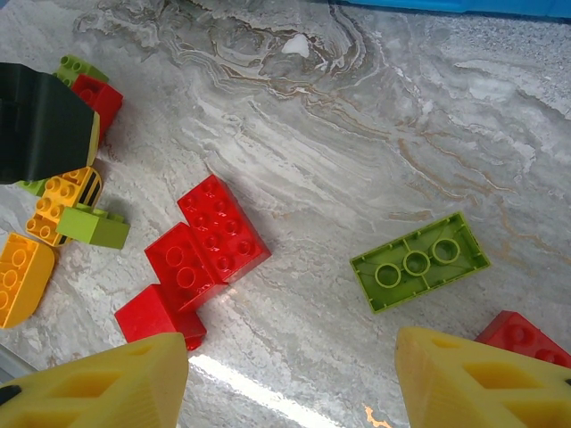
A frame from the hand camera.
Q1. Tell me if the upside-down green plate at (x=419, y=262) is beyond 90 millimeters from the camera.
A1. yes

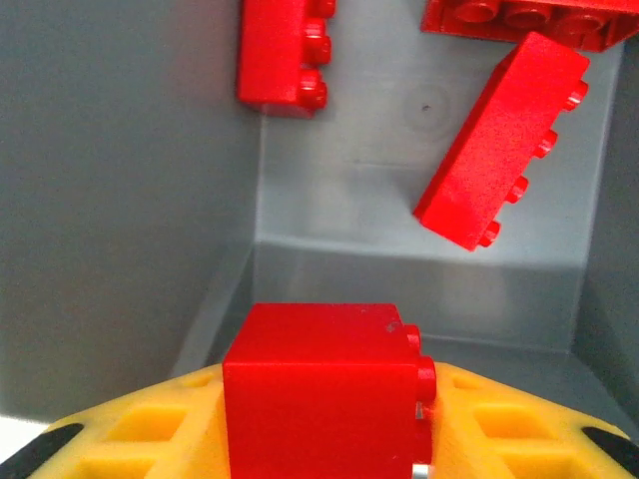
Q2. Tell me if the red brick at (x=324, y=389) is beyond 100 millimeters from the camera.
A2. no

